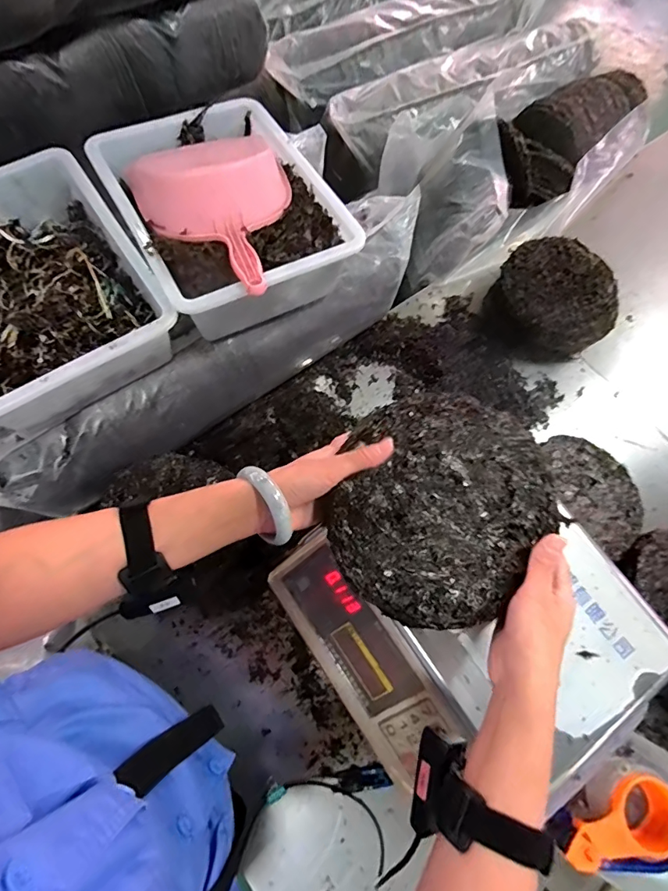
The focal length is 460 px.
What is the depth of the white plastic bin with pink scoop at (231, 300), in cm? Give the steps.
Opposite edges: (179, 113), (293, 311)
Physical size ≈ 33.0 cm
Size in pixels = √((293 - 179)² + (311 - 113)²) = 228 px
Depth = focal length × physical size / size in pixels = 460 × 33.0 / 228 = 66.6 cm
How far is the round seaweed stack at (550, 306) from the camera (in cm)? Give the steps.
Opposite edges: (483, 301), (619, 301)
Physical size ≈ 26.6 cm
Size in pixels = 619 - 483 = 136 px
Depth = focal length × physical size / size in pixels = 460 × 26.6 / 136 = 90.0 cm
